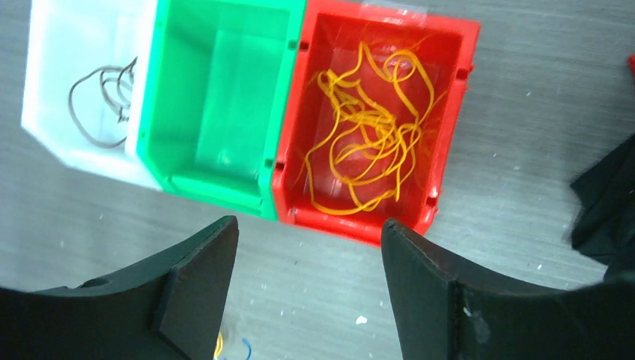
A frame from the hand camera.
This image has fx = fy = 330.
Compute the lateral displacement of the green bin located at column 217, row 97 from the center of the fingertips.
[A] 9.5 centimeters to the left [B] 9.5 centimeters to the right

A

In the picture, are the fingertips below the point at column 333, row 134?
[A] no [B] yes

B

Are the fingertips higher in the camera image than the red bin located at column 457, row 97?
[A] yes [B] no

B

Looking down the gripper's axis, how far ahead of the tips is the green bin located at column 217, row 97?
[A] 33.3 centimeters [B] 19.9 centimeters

B

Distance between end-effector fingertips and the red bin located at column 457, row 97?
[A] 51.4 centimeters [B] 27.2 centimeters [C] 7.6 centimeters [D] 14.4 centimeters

D

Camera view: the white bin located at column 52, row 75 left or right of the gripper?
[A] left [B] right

A

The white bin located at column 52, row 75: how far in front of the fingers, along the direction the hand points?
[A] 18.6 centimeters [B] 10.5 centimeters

A

